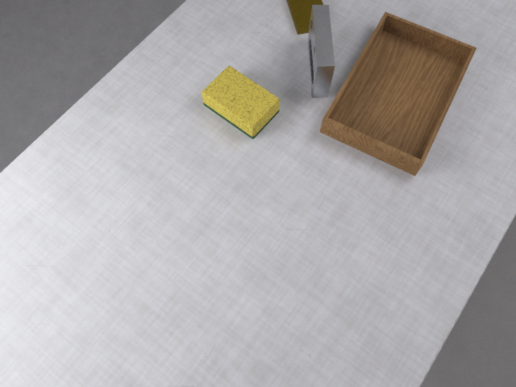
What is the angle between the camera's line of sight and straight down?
24 deg
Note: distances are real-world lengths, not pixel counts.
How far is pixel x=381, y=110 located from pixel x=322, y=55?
12.8cm
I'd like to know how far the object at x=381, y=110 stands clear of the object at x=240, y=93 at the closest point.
7.0cm
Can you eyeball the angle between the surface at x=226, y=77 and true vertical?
90 deg
